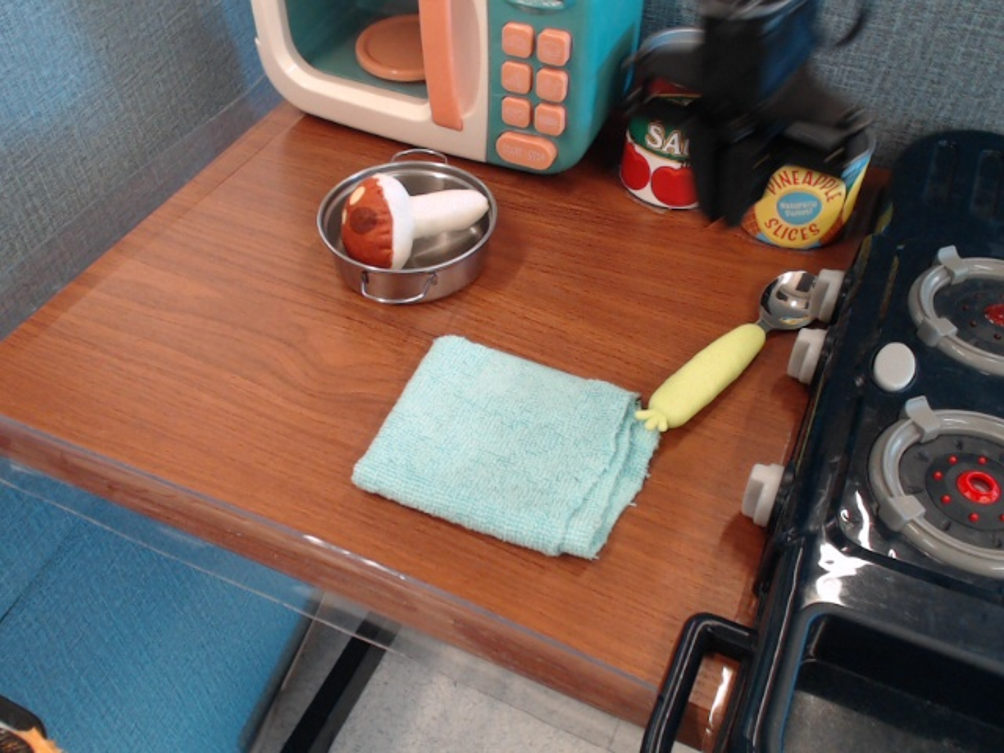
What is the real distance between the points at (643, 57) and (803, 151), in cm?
8.1
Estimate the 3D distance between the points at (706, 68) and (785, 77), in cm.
3.2
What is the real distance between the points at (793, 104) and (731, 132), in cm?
3.1
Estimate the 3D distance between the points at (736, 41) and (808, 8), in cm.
3.6
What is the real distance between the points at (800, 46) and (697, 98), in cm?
4.4
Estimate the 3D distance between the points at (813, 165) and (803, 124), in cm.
2.2
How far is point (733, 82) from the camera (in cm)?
37.3
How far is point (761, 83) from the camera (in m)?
0.366
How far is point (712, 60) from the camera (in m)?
0.372
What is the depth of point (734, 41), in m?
0.359
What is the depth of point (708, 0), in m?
0.350
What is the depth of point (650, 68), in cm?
40.5
